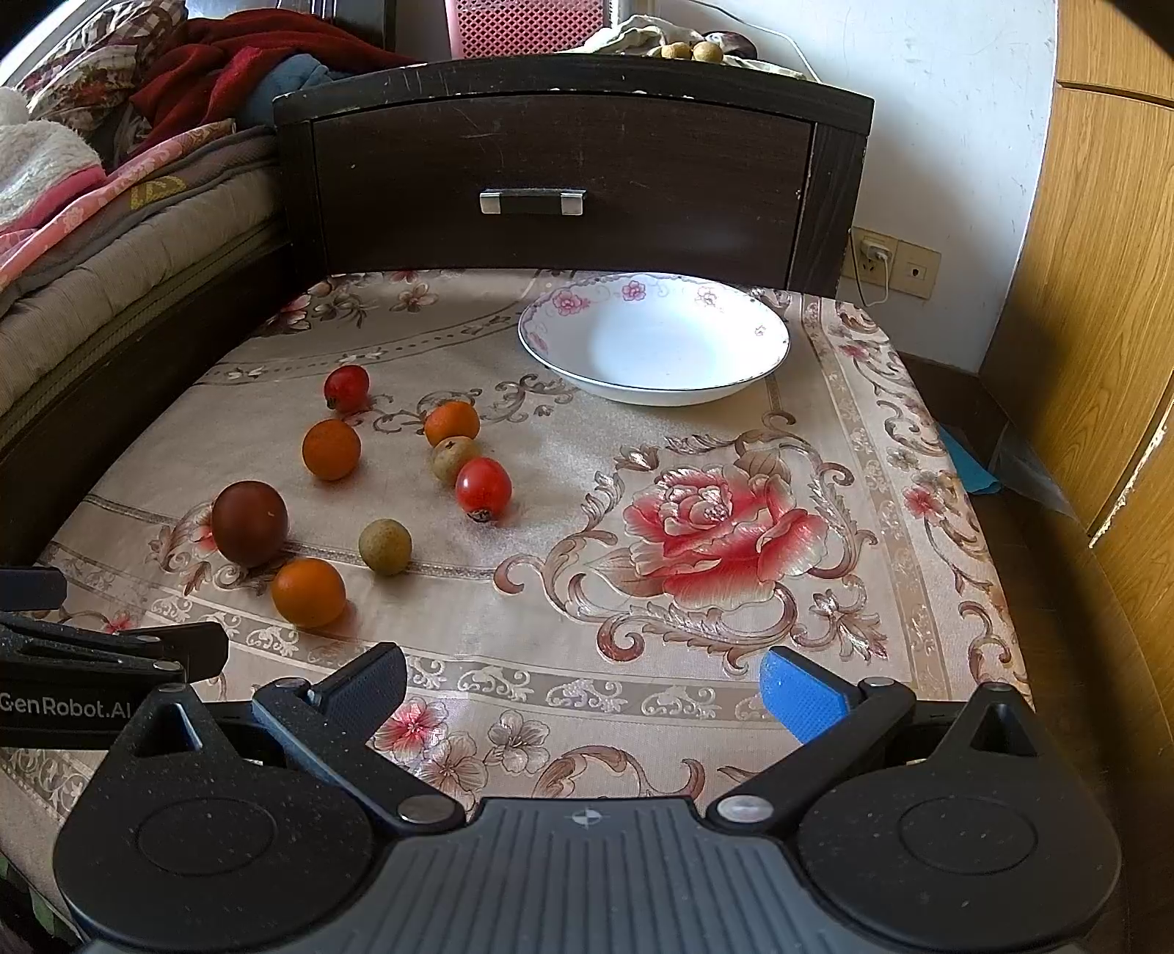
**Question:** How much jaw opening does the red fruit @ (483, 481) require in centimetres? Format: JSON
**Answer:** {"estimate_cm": 3.0}

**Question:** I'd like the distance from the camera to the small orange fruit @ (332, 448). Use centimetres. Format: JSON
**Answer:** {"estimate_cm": 27.9}

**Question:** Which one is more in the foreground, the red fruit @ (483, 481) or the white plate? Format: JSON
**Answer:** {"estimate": "red fruit"}

